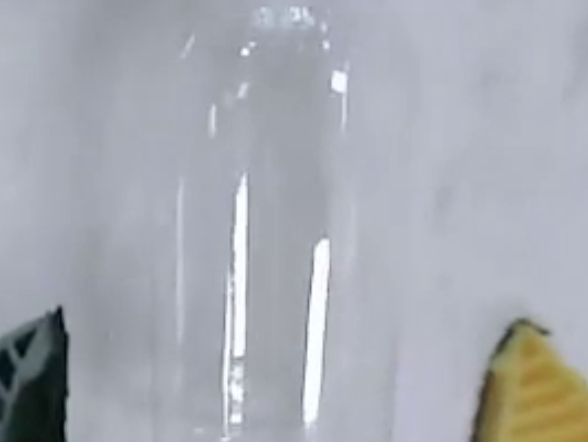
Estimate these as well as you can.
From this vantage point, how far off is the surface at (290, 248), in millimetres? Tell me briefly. The estimated depth of the surface at (290, 248) from the camera is 187 millimetres.
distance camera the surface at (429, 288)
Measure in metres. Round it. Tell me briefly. In camera coordinates, the surface at (429, 288) has a depth of 0.19 metres.
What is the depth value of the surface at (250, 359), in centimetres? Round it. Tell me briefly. The distance between the lens and the surface at (250, 359) is 19 centimetres.
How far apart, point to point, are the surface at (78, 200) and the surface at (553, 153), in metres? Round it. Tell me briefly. The estimated distance from the surface at (553, 153) to the surface at (78, 200) is 0.09 metres.
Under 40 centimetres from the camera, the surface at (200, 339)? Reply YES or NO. YES
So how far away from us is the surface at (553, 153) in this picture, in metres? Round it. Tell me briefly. The surface at (553, 153) has a depth from the camera of 0.19 metres.
